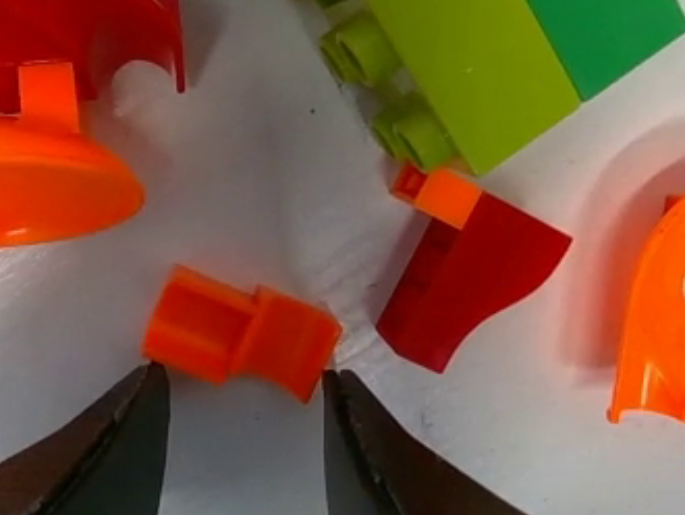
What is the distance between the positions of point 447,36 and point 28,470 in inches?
3.12

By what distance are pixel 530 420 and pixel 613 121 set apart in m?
0.061

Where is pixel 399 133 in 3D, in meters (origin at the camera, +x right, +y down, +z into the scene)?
(0.008, -0.019, 0.126)

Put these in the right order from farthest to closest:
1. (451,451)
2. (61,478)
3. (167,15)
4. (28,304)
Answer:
(451,451) → (28,304) → (167,15) → (61,478)

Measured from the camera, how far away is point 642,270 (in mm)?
145

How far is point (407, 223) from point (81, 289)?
0.061 meters

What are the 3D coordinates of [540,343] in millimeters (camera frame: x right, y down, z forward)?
(39, 17, 164)

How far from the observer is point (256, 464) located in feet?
0.516

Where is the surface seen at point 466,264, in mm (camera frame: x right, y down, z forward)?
(21, 1, 142)

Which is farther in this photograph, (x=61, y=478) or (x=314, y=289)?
(x=314, y=289)

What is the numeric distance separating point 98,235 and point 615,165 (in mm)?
98

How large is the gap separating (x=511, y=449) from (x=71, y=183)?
102mm

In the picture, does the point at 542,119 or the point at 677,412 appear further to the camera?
the point at 677,412

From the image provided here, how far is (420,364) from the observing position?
0.149m

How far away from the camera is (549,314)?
0.163m

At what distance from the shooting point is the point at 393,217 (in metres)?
0.152

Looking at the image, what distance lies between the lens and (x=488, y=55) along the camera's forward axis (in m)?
0.118

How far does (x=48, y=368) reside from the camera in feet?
0.475

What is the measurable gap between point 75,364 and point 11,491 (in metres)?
0.063

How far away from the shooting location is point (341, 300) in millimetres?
154

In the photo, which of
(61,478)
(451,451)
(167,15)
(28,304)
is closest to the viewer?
(61,478)

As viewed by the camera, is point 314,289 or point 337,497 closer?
point 337,497

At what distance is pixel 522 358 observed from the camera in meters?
0.164
